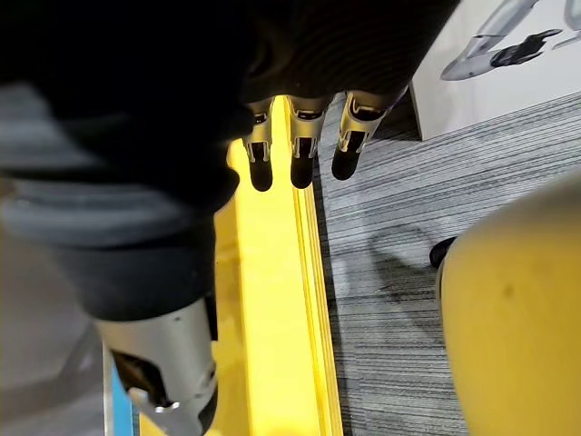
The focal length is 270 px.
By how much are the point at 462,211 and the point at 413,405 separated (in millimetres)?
381

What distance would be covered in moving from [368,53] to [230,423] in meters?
0.591

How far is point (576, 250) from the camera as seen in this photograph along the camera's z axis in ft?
0.341

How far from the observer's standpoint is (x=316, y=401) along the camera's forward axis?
0.423 meters

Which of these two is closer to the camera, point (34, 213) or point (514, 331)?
point (34, 213)

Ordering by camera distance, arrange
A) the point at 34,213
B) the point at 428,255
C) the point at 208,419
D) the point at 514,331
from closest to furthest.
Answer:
the point at 34,213 < the point at 208,419 < the point at 514,331 < the point at 428,255

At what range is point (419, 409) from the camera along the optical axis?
517mm

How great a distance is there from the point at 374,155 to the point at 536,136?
26.5cm

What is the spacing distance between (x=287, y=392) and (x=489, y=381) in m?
0.381

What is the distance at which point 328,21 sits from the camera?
0.169 ft

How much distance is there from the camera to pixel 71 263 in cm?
5.5

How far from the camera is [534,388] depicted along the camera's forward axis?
0.110 m

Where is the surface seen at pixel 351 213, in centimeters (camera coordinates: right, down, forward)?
(15.8, -3.4, 61.5)

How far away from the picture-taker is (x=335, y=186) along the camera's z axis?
641mm

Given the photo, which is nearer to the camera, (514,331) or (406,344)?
(514,331)

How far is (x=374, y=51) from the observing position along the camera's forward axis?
0.061 m

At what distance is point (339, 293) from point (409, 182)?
0.281 meters

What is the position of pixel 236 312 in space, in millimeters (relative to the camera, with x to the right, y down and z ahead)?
(-83, 157, 511)

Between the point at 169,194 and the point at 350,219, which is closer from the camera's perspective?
the point at 169,194

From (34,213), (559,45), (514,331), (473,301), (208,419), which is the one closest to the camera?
(34,213)

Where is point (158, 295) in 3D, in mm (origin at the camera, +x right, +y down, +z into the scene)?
(-27, 15, 61)

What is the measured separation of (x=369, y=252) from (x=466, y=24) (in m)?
0.399

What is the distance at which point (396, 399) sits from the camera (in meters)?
0.538
